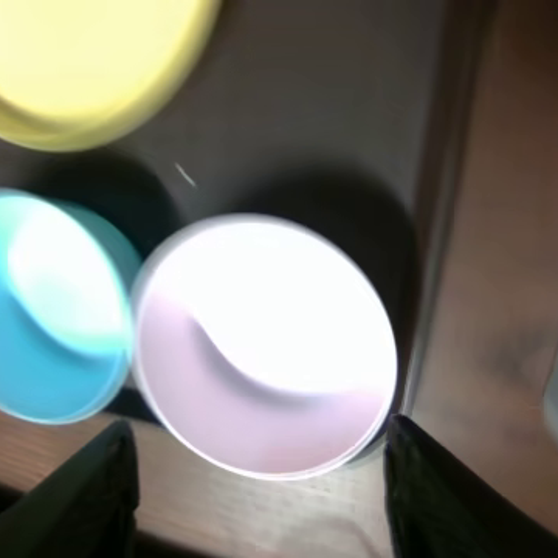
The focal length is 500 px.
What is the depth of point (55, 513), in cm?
6.1
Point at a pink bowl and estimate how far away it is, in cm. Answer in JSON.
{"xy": [258, 303], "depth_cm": 26.1}
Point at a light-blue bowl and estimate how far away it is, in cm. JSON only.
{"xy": [30, 264], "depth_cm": 29.3}
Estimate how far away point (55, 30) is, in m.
0.26
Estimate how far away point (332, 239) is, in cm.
24.6
